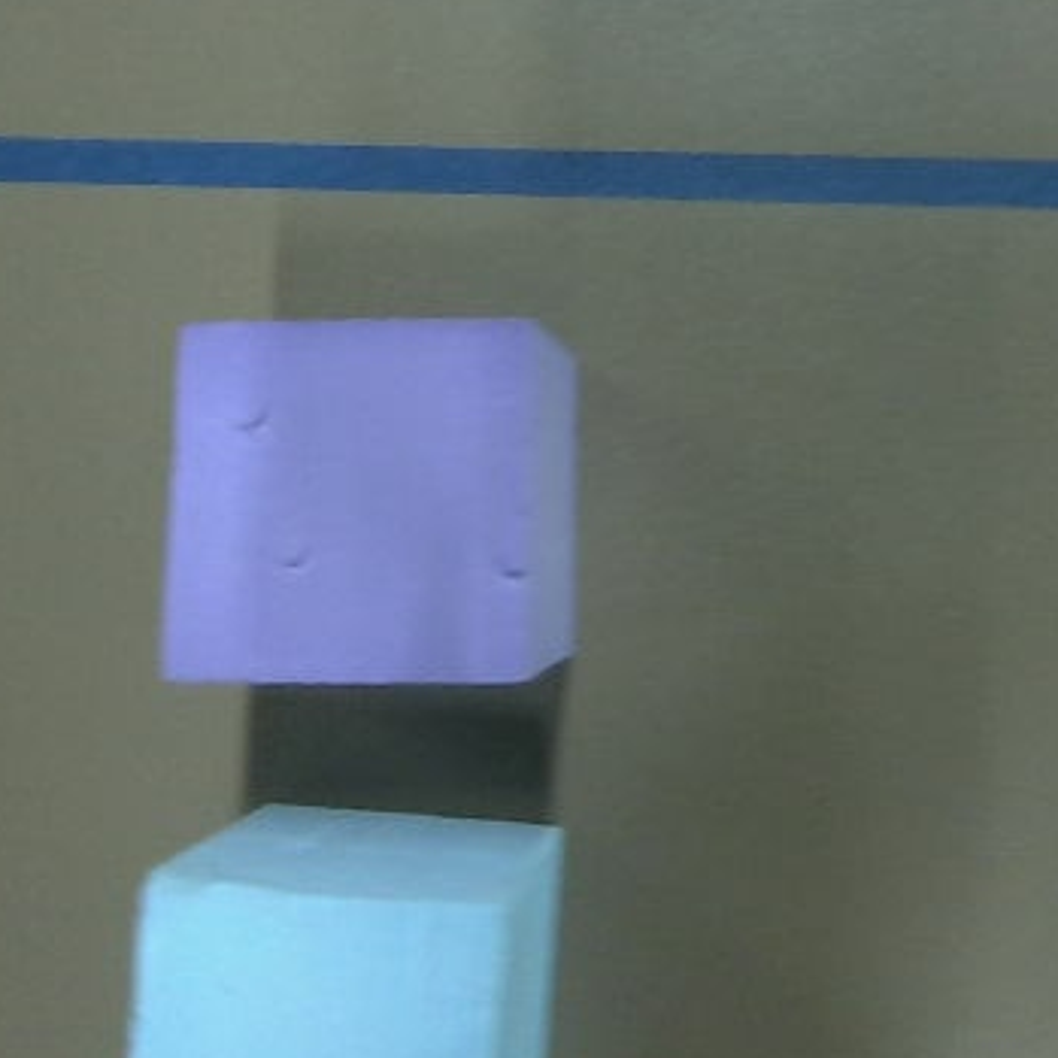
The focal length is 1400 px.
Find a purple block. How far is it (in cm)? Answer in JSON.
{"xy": [371, 468], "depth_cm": 23.9}
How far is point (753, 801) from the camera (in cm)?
28.8
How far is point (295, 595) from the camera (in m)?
0.237
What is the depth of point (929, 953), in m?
0.283
